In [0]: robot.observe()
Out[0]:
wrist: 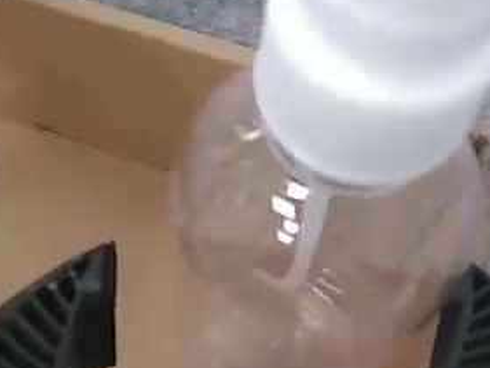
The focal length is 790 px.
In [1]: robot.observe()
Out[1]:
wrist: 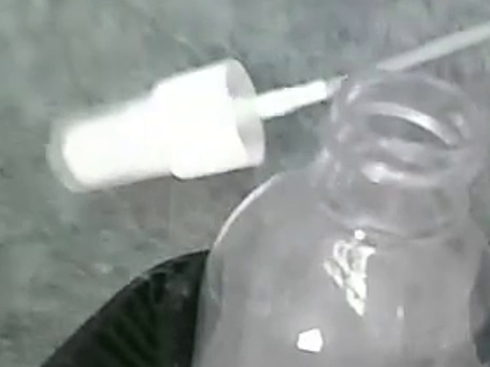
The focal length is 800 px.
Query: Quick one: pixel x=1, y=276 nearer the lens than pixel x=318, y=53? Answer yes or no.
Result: no
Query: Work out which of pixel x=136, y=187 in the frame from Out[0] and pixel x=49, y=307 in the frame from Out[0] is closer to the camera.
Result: pixel x=49, y=307 in the frame from Out[0]
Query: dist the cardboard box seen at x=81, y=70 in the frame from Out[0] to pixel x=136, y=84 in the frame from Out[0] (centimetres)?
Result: 1.4 cm
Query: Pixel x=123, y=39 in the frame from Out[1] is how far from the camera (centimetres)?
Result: 17.3 cm
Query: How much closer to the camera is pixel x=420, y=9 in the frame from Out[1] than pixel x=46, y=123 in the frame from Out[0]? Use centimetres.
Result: 3.6 cm
